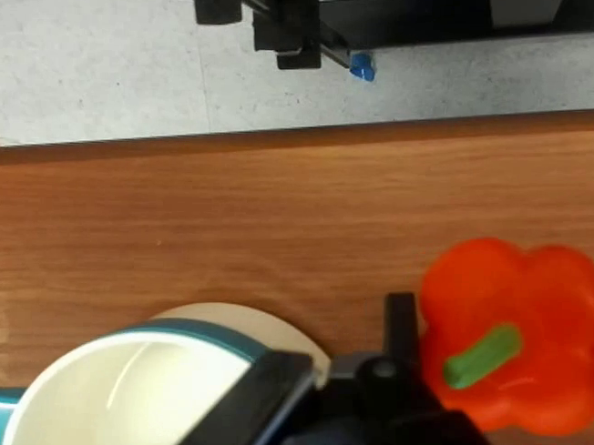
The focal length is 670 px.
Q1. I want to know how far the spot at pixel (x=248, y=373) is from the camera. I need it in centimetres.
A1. 12.3

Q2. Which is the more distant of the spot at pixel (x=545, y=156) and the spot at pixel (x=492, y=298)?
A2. spot at pixel (x=545, y=156)

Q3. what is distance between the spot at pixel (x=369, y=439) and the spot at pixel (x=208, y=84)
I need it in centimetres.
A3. 99.9

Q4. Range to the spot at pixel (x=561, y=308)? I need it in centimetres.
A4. 14.5

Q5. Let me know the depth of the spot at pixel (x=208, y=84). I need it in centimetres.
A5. 106.8

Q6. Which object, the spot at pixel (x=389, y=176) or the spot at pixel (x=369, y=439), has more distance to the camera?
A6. spot at pixel (x=389, y=176)

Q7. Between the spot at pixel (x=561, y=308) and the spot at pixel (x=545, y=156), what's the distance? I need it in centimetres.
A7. 12.1

